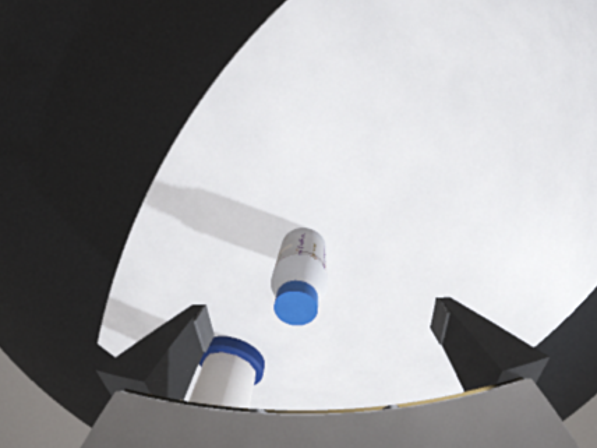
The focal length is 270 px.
> Estimate the vertical offset, in the gripper's own frame, from the end-effector axis to pixel x=307, y=204.
In the gripper frame, the vertical correction needed to align with pixel x=307, y=204 is 2.8 centimetres up.
> Estimate the vertical offset, in the gripper's own frame, from the end-effector axis to pixel x=357, y=346.
In the gripper frame, the vertical correction needed to align with pixel x=357, y=346 is 14.9 centimetres down.
> Estimate the vertical offset, in the gripper's own frame, from the end-effector axis to pixel x=236, y=78.
In the gripper frame, the vertical correction needed to align with pixel x=236, y=78 is 14.1 centimetres up.
